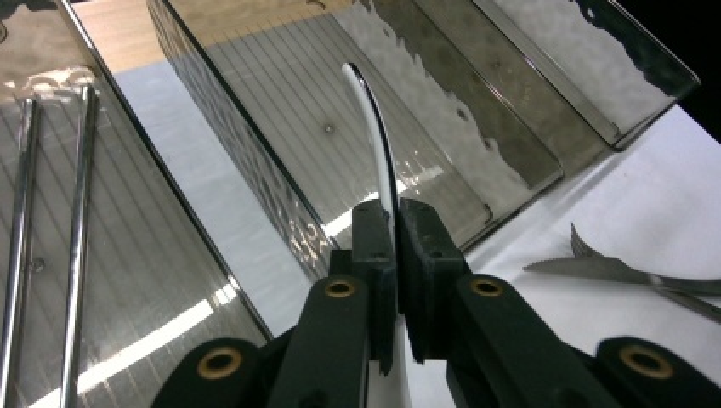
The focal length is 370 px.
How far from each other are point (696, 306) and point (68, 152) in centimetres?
48.2

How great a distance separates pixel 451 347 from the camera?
0.07m

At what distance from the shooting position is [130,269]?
211 millimetres

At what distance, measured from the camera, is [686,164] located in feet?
1.25

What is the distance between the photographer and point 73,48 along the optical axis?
0.804 ft

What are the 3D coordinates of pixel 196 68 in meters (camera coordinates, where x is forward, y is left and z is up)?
(0.217, 0.097, 0.080)

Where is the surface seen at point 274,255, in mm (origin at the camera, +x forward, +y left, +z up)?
(236, 55, -33)

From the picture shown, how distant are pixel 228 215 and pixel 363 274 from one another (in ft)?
0.60

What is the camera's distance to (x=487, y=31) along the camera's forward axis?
0.28 meters

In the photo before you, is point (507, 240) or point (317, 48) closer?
point (507, 240)

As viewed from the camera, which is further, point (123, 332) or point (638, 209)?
point (638, 209)

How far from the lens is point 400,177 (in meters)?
0.28

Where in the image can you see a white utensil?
[371,128]

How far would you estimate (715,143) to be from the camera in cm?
40.8

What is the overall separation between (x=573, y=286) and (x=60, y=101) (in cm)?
39.0

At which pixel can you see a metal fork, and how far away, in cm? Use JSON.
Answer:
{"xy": [582, 249], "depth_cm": 29.6}

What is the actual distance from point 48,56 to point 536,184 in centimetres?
33.2

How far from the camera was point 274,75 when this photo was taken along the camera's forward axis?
0.29m

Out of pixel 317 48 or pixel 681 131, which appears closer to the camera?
pixel 317 48
